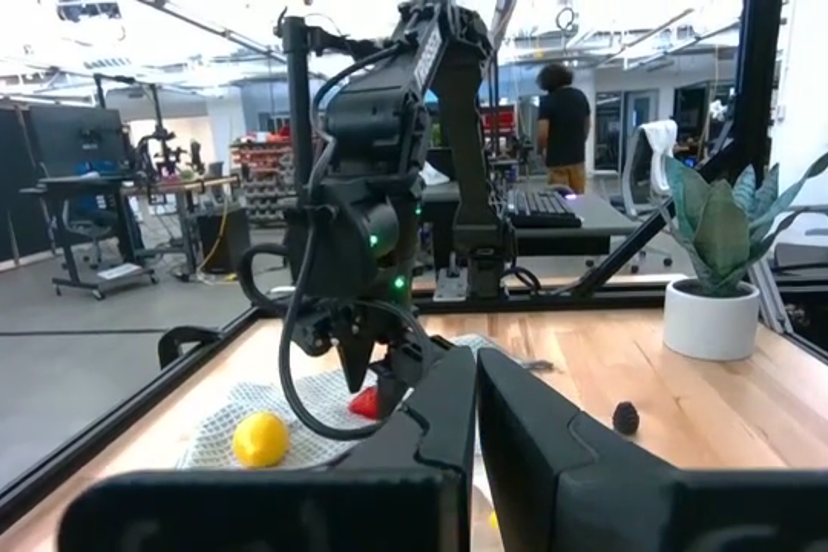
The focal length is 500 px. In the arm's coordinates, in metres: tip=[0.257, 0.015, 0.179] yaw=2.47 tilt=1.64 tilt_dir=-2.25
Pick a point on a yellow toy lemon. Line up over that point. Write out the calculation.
Yellow toy lemon: pixel (262, 430)
Where the gripper would land: below the picture
Error right in the picture ≈ -0.157 m
Error up in the picture ≈ 0.255 m
Picture right, in the arm's axes = (cos(yaw), sin(yaw)) = (cos(2.47), sin(2.47)) = (-0.783, 0.622)
Picture up, in the arm's axes = (-sin(yaw), cos(yaw)) = (-0.622, -0.783)
Move = error right * picture right + error up * picture up = -0.157 * (-0.783, 0.622) + 0.255 * (-0.622, -0.783) = (-0.036, -0.297) m
New position = tip + move = (0.257, 0.015) + (-0.036, -0.297) = (0.221, -0.282) m
Length of the move = sqrt((-0.036)^2 + (-0.297)^2) = 0.299 m
Lined up to begin with (within 0.02 m)? 0.299 >= 0.02, so no
